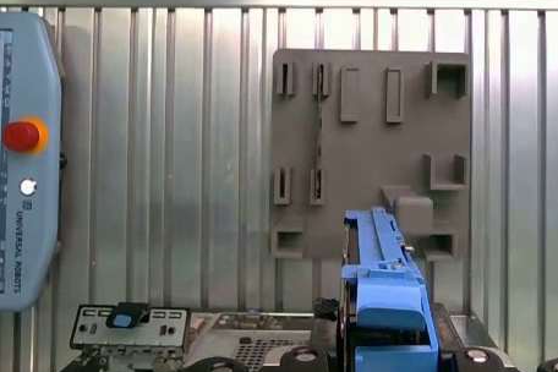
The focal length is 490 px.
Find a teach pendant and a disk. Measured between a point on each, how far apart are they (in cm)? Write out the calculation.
Teach pendant: pixel (3, 162), depth ≈ 47.1 cm
Disk: pixel (382, 288), depth ≈ 12.5 cm
Difference in the image plane ≈ 35.1 cm
Depth difference = 47.1 − 12.5 = 34.6 cm
Straight-line distance = √(difference in the image plane² + depth difference²) = √(35.1² + 34.6²) = 49.3 cm
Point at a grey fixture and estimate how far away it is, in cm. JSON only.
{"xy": [370, 154], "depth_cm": 50.3}
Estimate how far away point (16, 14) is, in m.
0.473
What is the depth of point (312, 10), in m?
0.515
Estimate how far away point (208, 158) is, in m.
0.511
